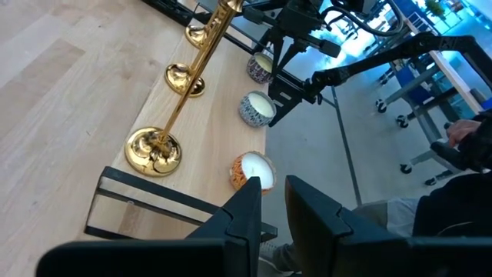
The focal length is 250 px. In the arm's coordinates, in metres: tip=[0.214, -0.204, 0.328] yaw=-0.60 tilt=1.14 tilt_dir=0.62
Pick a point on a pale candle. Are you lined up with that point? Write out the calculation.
Pale candle: pixel (260, 103)
Going straight down, the gripper lands: below the picture
Offset right in the picture ≈ 0.127 m
Offset up in the picture ≈ 0.264 m
Picture right, in the arm's axes = (cos(yaw), sin(yaw)) = (cos(-0.60), sin(-0.60)) = (0.825, -0.565)
Picture up, in the arm's axes = (-sin(yaw), cos(yaw)) = (0.565, 0.825)
Move = offset right * picture right + offset up * picture up = 0.127 * (0.825, -0.565) + 0.264 * (0.565, 0.825) = (0.254, 0.146) m
Goal = tip + move = (0.214, -0.204) + (0.254, 0.146) = (0.468, -0.058) m
Length of the move = sqrt(0.254^2 + 0.146^2) = 0.293 m
Lined up (within 0.02 m)? 0.293 >= 0.02, so no
